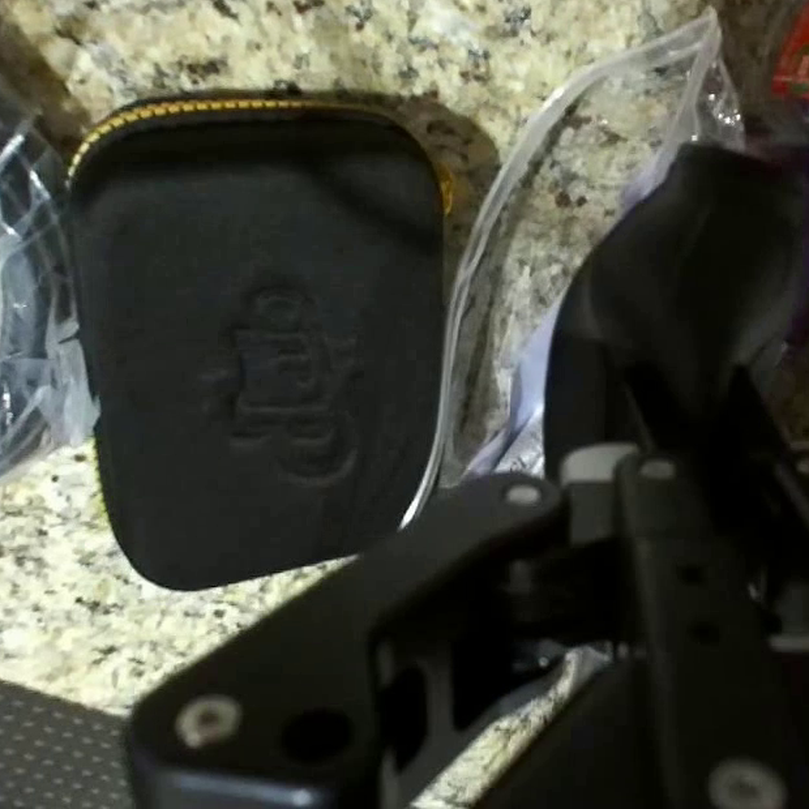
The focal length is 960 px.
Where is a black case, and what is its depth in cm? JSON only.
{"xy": [257, 206], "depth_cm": 24.1}
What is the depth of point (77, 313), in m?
0.24
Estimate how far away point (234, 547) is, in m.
0.27
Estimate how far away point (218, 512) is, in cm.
26.6
